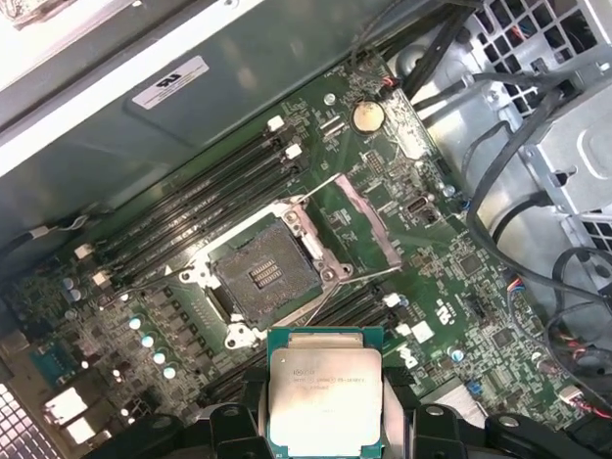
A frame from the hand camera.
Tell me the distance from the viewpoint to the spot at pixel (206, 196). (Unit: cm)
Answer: 25.9 centimeters
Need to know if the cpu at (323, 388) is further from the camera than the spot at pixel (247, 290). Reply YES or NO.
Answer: NO
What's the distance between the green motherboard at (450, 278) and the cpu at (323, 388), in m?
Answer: 0.161 meters
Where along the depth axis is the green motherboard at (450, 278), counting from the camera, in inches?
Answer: 10.7 inches
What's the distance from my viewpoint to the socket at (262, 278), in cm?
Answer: 26.5 centimeters
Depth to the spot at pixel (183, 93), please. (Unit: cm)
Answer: 16.4 centimeters
